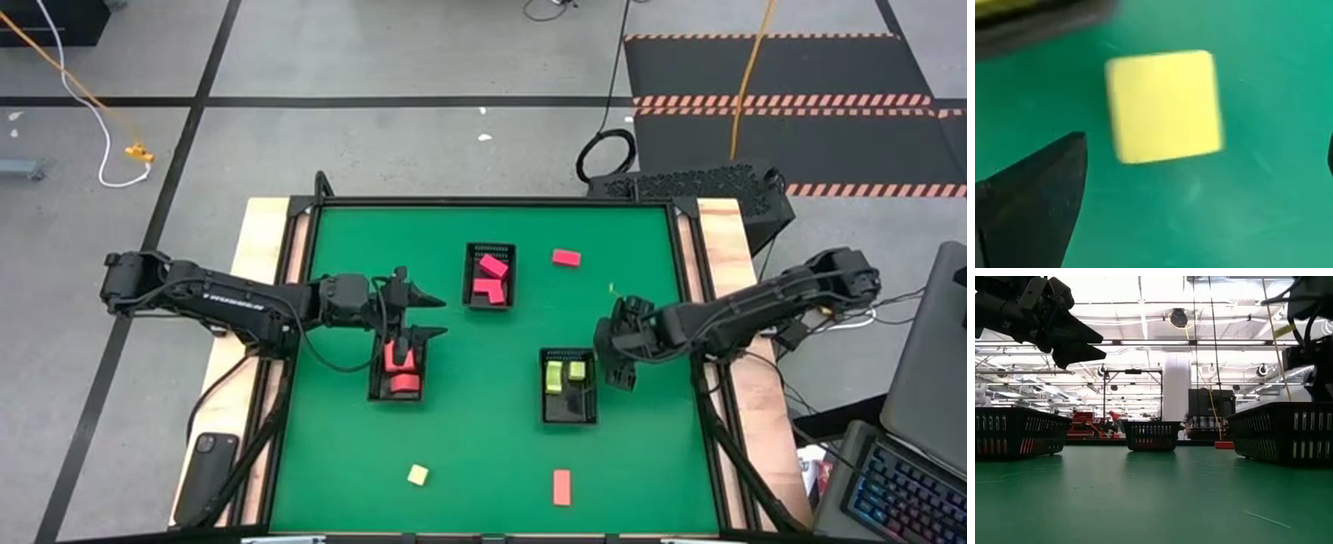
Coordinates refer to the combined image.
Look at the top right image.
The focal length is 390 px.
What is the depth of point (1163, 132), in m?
0.093
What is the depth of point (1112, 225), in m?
0.128
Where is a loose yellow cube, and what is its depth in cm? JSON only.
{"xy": [1164, 106], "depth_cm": 9.3}
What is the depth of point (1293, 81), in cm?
13.7
